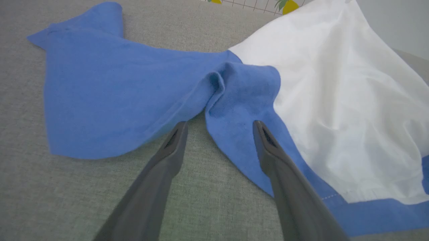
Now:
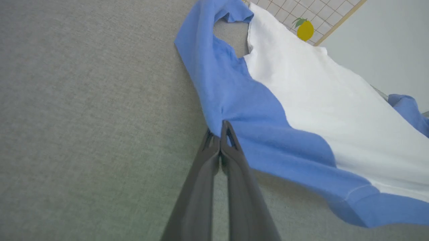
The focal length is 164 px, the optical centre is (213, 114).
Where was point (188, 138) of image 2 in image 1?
hidden
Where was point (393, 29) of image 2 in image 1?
out of view
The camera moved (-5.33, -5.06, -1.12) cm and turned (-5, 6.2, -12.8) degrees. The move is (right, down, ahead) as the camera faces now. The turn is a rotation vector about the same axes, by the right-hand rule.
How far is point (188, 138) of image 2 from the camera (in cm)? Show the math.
In image 1: hidden, so can't triangulate
Estimated depth ≈ 14.8 cm
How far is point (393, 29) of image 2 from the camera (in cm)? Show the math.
In image 1: out of view, so can't triangulate
Estimated depth ≈ 80.8 cm
